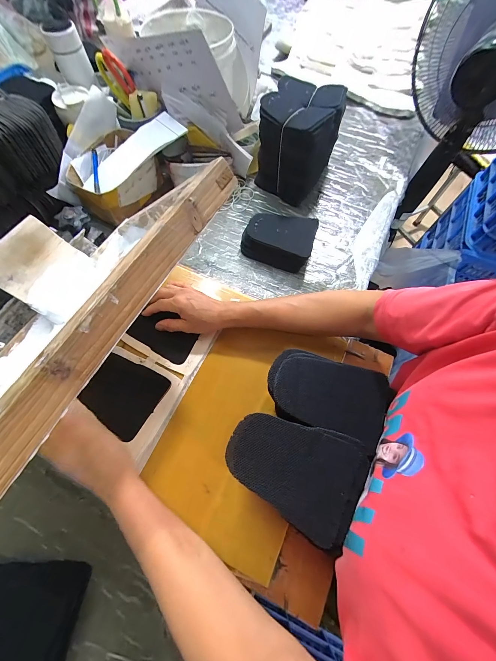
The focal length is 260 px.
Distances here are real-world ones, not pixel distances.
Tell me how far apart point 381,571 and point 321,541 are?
0.103 metres

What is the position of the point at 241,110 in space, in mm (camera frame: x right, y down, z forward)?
(-16, -570, 667)

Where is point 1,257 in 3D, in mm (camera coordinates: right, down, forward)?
(-304, -90, 317)

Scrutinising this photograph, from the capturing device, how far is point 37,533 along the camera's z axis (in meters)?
0.359

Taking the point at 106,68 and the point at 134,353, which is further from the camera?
the point at 106,68

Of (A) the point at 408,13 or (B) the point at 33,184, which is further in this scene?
(A) the point at 408,13

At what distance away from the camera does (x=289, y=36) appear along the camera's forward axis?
112.4 cm

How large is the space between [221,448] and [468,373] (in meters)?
0.300

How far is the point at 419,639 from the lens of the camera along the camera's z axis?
142mm

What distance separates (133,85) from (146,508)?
779 mm

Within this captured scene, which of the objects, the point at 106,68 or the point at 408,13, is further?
the point at 408,13

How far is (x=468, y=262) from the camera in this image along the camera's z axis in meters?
0.779

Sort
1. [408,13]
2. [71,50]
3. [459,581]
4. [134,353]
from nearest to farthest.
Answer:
1. [459,581]
2. [134,353]
3. [71,50]
4. [408,13]

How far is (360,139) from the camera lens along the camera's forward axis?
2.309 feet

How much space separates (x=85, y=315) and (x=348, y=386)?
30.5cm

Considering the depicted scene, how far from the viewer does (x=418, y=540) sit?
0.171 meters

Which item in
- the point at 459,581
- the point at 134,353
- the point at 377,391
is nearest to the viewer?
the point at 459,581

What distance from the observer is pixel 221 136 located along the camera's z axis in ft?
1.906

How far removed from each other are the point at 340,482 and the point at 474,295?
0.769ft

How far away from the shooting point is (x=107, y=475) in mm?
275

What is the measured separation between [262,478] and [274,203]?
22.78 inches

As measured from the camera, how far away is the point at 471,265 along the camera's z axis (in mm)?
813

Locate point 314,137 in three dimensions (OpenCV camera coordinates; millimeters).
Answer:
(126, -367, 487)
